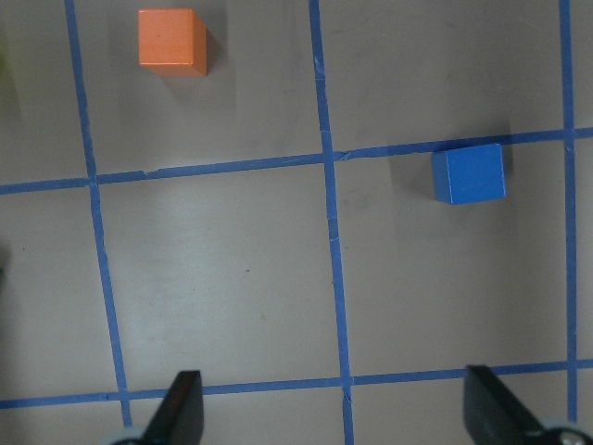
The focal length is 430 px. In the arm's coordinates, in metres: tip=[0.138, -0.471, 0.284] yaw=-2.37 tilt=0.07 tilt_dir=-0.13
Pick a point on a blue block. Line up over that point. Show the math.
Blue block: at (468, 173)
Going straight down, the gripper lands at: (323, 262)
Offset right in the image ≈ 0.129 m
Offset up in the image ≈ 0.085 m
Image right, in the arm's axes = (cos(yaw), sin(yaw)) = (cos(-2.37), sin(-2.37)) = (-0.717, -0.697)
Image up, in the arm's axes = (-sin(yaw), cos(yaw)) = (0.697, -0.717)
Move = offset right * image right + offset up * image up = 0.129 * (-0.717, -0.697) + 0.085 * (0.697, -0.717) = (-0.033, -0.151) m
Goal = tip + move = (0.138, -0.471) + (-0.033, -0.151) = (0.105, -0.622) m
Distance to move = sqrt((-0.033)^2 + (-0.151)^2) = 0.155 m
Lined up to begin with (within 0.02 m)? 0.155 >= 0.02, so no
